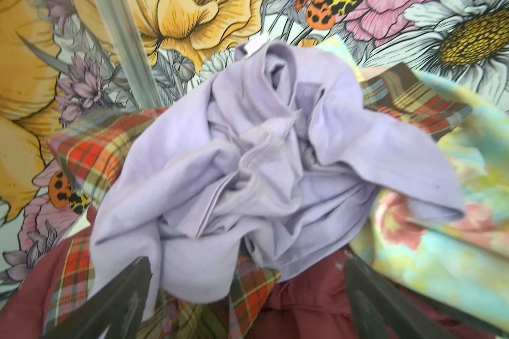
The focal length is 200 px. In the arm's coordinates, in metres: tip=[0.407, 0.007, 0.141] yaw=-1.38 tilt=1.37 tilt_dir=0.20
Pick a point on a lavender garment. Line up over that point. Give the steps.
Lavender garment: pixel (264, 163)
Going straight down, the gripper lands at: (252, 317)
Error right in the image ≈ 0.013 m
Error up in the image ≈ 0.059 m
Image right, in the arm's axes = (cos(yaw), sin(yaw)) = (cos(-1.38), sin(-1.38)) = (0.190, -0.982)
Image up, in the arm's axes = (-sin(yaw), cos(yaw)) = (0.982, 0.190)
Move = error right × image right + error up × image up = 0.013 × (0.190, -0.982) + 0.059 × (0.982, 0.190) = (0.060, -0.002) m
Target = tip + move = (0.407, 0.007) + (0.060, -0.002) = (0.467, 0.005) m
Distance to move = √(0.060² + (-0.002)²) = 0.060 m
Lined up before moving (within 0.02 m)? 0.060 ≥ 0.02, so no
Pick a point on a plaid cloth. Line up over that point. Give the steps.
Plaid cloth: pixel (396, 95)
Going straight down, the gripper lands at: (252, 317)
Error right in the image ≈ 0.197 m
Error up in the image ≈ 0.202 m
Image right, in the arm's axes = (cos(yaw), sin(yaw)) = (cos(-1.38), sin(-1.38)) = (0.190, -0.982)
Image up, in the arm's axes = (-sin(yaw), cos(yaw)) = (0.982, 0.190)
Move = error right × image right + error up × image up = 0.197 × (0.190, -0.982) + 0.202 × (0.982, 0.190) = (0.236, -0.155) m
Target = tip + move = (0.407, 0.007) + (0.236, -0.155) = (0.643, -0.148) m
Distance to move = √(0.236² + (-0.155)²) = 0.282 m
Lined up before moving (within 0.02 m)? 0.282 ≥ 0.02, so no
